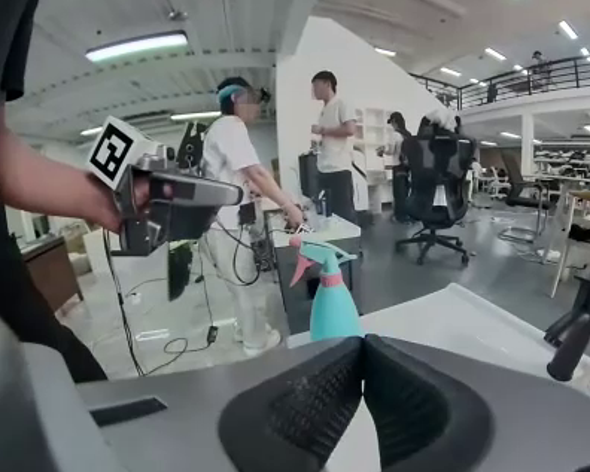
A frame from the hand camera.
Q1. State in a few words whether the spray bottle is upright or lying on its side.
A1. Standing upright

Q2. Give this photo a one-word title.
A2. Workshop

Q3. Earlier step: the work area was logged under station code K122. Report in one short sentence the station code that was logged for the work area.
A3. The work area was logged under station code K122.

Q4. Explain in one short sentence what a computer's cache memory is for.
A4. It keeps frequently used data close to the processor so it can be accessed faster.

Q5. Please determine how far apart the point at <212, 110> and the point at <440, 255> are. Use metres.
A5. 5.68

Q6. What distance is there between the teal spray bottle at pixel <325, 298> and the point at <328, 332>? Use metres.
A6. 0.05

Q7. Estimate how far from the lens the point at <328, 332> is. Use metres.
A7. 0.33

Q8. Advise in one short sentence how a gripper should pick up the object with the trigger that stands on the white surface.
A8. Grip it gently around the body and keep clear of the trigger so it doesn't spray.

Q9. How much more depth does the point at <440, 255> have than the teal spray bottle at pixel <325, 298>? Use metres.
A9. 1.46

